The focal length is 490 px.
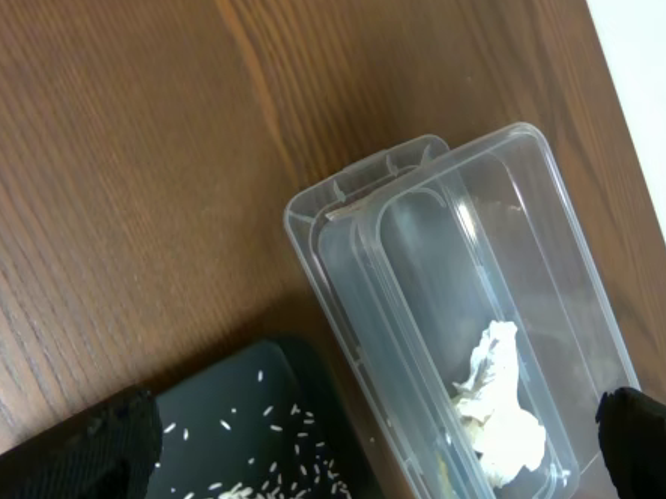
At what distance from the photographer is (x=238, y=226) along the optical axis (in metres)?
0.308

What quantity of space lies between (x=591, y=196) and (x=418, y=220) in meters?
0.199

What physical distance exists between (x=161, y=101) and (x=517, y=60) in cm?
29.3

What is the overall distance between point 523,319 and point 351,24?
0.840ft

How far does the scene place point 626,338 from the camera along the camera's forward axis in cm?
44.7

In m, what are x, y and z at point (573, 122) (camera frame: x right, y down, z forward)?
(0.223, -0.118, 0.430)

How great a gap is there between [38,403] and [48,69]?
17.5cm

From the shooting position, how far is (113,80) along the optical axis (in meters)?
0.284

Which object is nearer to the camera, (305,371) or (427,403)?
(427,403)

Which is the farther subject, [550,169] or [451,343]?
[451,343]

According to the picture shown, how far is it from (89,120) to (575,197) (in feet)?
1.264

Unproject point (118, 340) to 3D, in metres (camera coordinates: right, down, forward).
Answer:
(-0.117, 0.050, 0.280)

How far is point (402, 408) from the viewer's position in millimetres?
326

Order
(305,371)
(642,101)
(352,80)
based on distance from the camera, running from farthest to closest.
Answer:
(642,101) → (352,80) → (305,371)

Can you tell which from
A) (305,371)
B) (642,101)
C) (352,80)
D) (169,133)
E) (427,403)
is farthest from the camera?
(642,101)

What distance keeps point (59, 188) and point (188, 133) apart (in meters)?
0.075

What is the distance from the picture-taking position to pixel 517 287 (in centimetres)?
35.8

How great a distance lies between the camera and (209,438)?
0.293m

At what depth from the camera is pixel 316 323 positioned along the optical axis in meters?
0.325

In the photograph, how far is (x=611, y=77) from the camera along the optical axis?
17.84 inches

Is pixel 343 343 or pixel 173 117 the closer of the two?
pixel 173 117

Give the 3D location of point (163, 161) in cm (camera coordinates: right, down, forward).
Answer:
(-9.8, -5.1, 29.2)

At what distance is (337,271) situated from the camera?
0.320m
